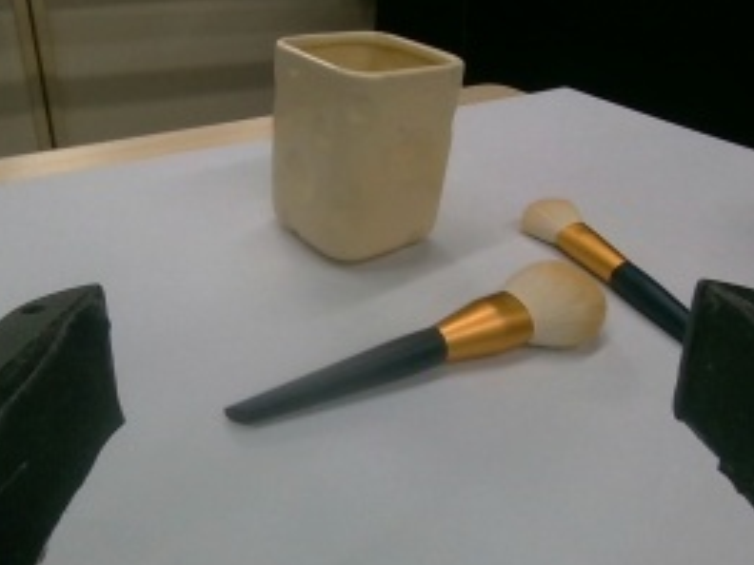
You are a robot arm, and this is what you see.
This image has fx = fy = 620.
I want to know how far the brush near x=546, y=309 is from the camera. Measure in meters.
about 0.287 m

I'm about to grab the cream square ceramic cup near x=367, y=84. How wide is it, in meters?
about 0.096 m

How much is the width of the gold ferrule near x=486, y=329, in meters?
about 0.023 m

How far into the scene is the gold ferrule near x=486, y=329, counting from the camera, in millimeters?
about 280 mm

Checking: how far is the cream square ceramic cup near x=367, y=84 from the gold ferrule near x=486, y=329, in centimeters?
about 12.6 cm

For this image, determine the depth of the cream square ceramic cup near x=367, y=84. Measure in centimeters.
about 28.9 cm

